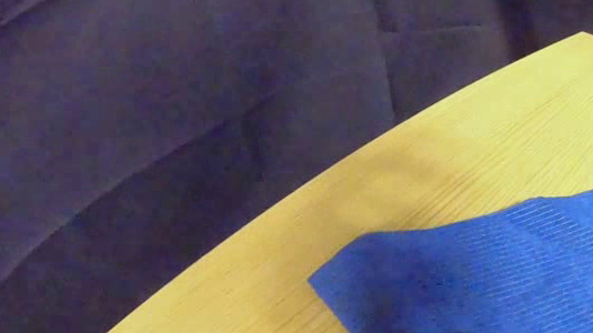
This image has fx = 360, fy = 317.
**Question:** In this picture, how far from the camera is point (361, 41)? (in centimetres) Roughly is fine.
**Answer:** Depth: 53 centimetres.

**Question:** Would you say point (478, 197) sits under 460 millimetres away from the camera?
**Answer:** yes

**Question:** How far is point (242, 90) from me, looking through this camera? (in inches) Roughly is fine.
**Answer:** It's roughly 20 inches from the lens.

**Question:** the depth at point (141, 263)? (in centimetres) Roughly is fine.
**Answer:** 55 centimetres, roughly.

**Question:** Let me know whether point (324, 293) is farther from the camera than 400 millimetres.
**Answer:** no

